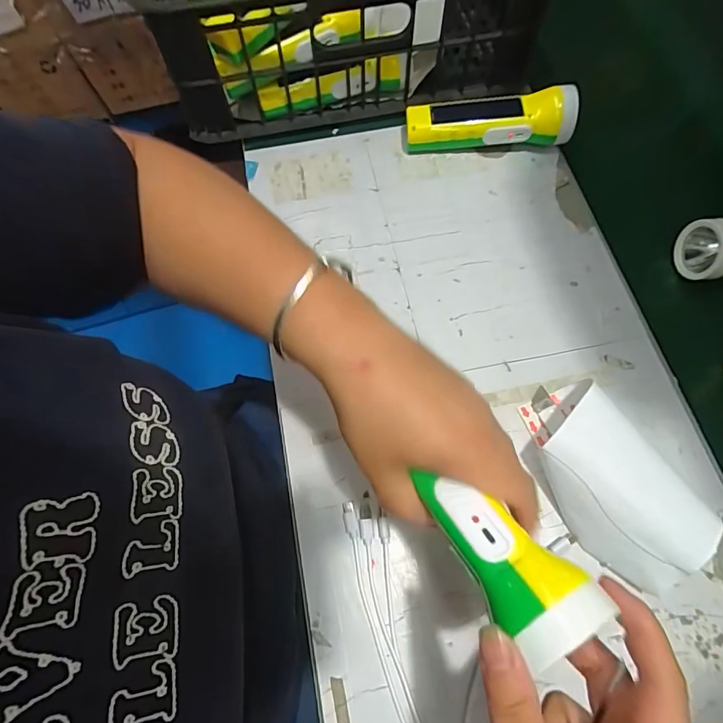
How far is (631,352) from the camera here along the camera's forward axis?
374 millimetres

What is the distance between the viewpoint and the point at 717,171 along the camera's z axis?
29.80 inches

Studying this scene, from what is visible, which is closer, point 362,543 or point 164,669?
point 164,669

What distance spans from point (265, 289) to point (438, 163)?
0.994 feet

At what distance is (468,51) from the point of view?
48.7 cm

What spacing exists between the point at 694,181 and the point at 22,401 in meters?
1.006

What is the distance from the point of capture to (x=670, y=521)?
11.28 inches

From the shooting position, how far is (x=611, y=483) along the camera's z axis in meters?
0.296

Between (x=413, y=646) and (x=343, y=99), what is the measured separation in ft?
1.710

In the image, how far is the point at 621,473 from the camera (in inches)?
11.67

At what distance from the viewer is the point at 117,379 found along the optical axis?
195 mm

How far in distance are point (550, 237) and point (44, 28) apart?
0.759 meters

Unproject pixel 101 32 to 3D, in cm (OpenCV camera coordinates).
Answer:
(-38.0, -48.2, 64.2)

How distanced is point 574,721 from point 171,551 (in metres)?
0.197

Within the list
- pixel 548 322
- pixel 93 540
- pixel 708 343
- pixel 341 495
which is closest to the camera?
pixel 93 540

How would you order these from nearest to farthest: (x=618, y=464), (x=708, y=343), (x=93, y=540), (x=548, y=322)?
(x=93, y=540), (x=618, y=464), (x=548, y=322), (x=708, y=343)

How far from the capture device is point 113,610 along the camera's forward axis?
16.6 centimetres

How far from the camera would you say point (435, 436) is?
0.205 meters

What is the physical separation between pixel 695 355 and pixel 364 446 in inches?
16.11

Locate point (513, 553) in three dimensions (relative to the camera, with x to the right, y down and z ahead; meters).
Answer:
(0.069, 0.087, 0.194)

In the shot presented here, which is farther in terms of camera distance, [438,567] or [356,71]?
[356,71]

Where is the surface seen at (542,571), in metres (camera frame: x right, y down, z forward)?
(0.080, 0.092, 0.189)

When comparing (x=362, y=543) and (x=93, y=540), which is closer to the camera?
(x=93, y=540)
